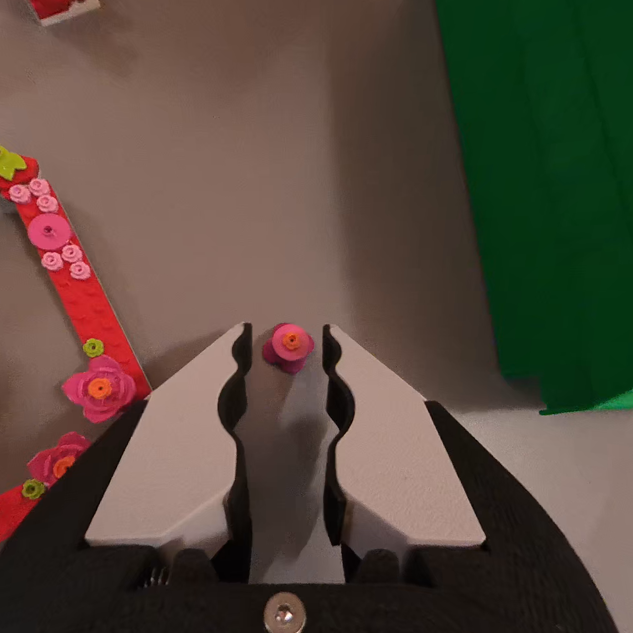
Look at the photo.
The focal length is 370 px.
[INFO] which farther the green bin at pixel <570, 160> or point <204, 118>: Point <204, 118>
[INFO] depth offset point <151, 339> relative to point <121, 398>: 3 cm
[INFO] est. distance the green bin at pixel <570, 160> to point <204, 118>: 16 cm
